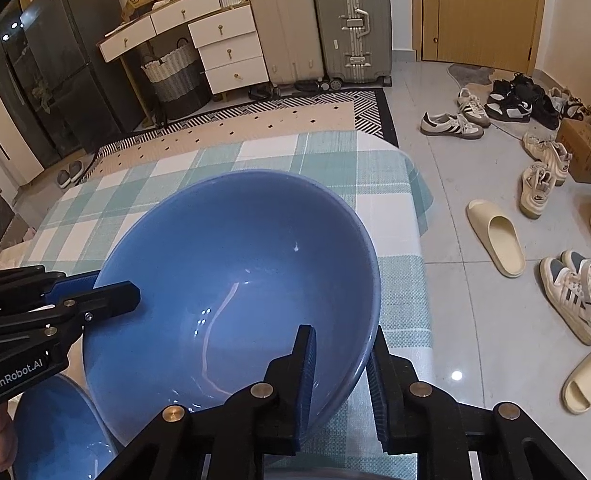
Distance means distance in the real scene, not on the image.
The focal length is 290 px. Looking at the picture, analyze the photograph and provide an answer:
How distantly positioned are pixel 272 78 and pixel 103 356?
5.956ft

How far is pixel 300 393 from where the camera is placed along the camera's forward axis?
0.08 meters

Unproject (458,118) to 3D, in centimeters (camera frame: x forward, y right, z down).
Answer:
(110.4, 71.4, -57.4)

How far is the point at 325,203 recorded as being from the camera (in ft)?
0.57

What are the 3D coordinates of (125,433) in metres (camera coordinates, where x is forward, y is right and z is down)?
(0.113, -0.097, 0.099)

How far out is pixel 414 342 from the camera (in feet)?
0.69

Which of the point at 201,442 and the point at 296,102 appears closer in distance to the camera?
the point at 201,442

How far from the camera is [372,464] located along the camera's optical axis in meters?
0.16

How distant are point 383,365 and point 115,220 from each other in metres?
0.46

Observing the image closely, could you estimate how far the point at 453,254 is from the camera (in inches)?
31.67

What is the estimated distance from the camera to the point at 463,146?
1095mm

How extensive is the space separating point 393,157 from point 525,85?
164.9cm

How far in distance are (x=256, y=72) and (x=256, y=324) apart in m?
1.79

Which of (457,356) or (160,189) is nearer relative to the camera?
(160,189)

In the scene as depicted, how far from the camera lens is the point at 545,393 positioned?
1.583 ft

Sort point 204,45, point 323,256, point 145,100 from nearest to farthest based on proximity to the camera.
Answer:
point 323,256
point 204,45
point 145,100

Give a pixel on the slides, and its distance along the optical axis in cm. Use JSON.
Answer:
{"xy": [496, 238], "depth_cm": 76.2}

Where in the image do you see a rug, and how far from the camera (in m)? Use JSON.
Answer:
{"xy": [277, 117], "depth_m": 1.509}

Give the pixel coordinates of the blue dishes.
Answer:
[58,434]

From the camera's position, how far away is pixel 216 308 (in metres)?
0.22
